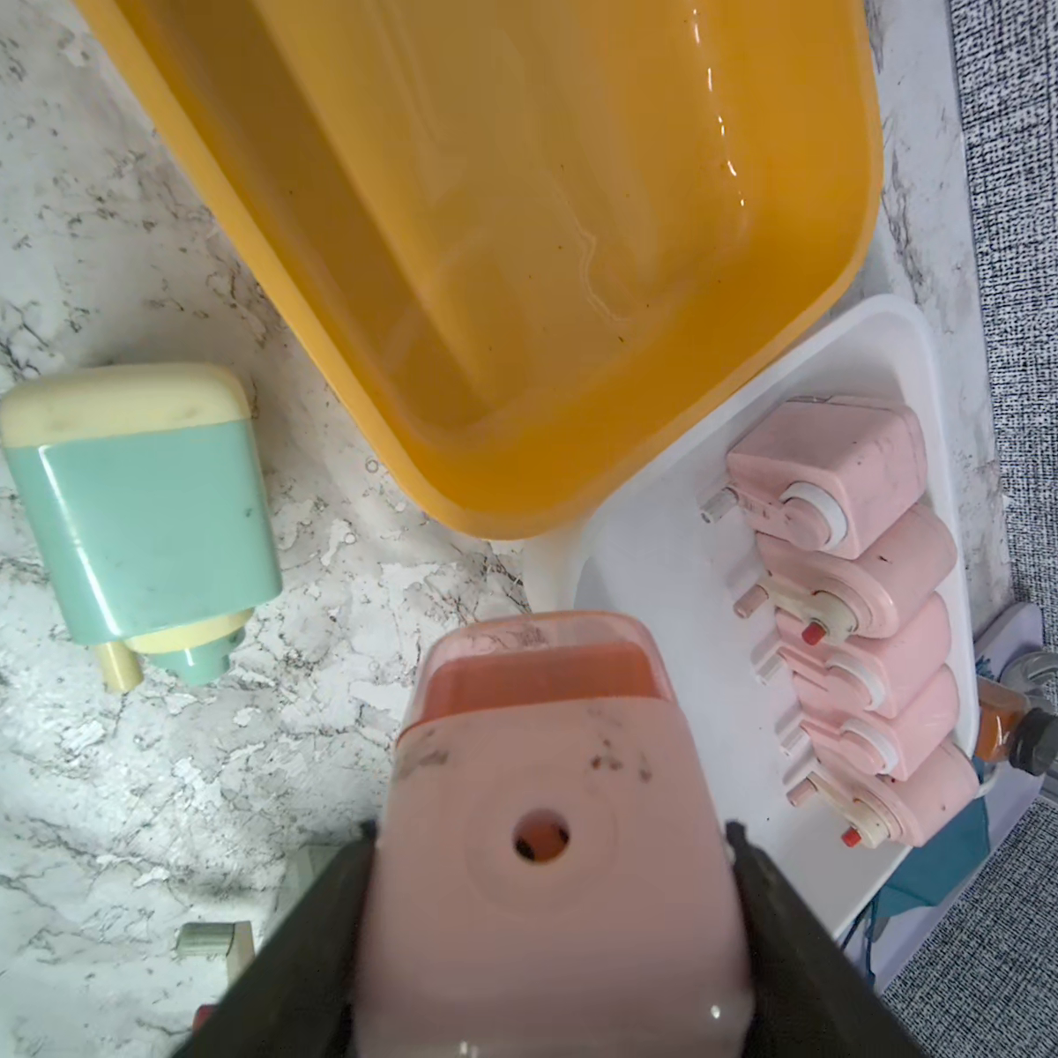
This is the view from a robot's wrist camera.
Out of the mint green pencil sharpener near column 132, row 457 and the yellow tray near column 544, row 207, closest to the camera is the mint green pencil sharpener.
The 3D distance between the white tray near column 661, row 567 and the yellow tray near column 544, row 207 comes to 18.3 centimeters.
Measured end to end, the mint green pencil sharpener near column 132, row 457 is approximately 8.1 centimeters.
